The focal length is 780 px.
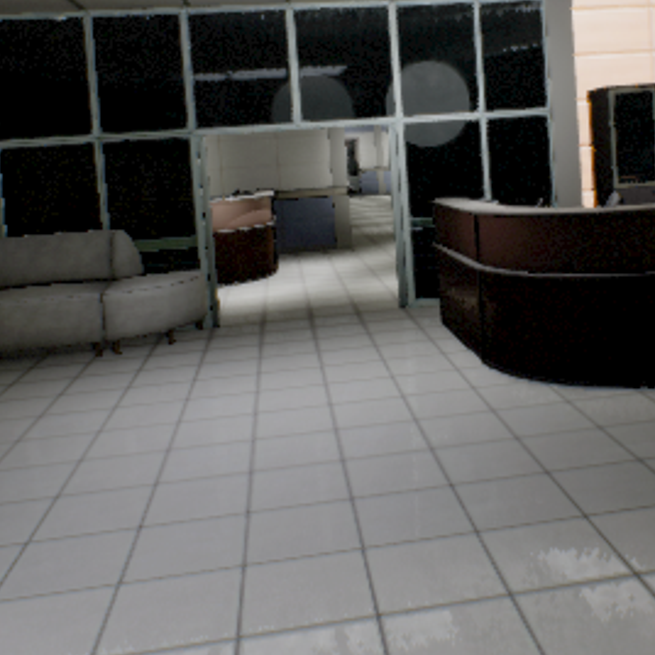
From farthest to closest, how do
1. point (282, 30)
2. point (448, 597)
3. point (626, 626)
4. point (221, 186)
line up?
point (221, 186), point (282, 30), point (448, 597), point (626, 626)

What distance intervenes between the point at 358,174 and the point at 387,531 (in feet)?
94.6

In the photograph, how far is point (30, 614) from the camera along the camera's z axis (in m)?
3.37

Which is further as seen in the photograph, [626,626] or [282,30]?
[282,30]

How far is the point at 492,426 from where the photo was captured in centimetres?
480

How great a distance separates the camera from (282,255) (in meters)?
14.0

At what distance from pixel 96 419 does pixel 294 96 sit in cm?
392

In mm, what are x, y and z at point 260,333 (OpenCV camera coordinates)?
(-623, -4, 7895)

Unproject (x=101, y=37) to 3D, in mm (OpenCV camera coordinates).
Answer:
(-2254, -2944, 7714)

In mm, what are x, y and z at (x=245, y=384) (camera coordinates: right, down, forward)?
(-589, 378, 6183)

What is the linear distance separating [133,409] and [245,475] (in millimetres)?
1672

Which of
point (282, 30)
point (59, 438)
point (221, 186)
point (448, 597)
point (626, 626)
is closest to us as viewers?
point (626, 626)

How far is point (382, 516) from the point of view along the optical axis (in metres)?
3.82

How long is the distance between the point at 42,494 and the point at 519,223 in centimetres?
335

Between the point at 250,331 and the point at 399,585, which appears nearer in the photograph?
the point at 399,585

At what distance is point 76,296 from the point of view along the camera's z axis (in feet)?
24.2

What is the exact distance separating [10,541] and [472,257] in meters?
3.68

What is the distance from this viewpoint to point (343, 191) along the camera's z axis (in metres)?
14.0

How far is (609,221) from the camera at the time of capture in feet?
16.3

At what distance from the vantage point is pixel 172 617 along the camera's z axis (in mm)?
3235

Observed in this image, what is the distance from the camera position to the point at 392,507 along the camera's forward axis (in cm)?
391

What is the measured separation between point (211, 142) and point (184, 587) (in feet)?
37.1

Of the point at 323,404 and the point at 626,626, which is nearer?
the point at 626,626
